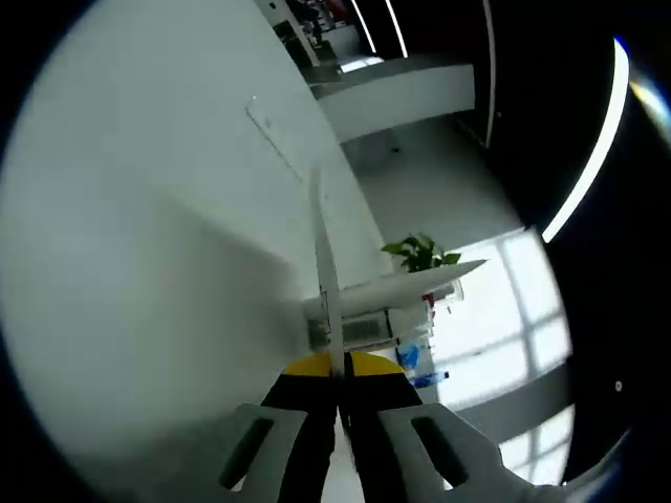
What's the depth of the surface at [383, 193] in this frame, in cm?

276.9 centimetres

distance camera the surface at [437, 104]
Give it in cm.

216.4 centimetres

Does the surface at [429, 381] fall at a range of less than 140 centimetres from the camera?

yes

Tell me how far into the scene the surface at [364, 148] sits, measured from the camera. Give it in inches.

124.0 inches

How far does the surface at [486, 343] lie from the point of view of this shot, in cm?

178.5 centimetres

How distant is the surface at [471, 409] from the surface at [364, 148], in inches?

146.0 inches

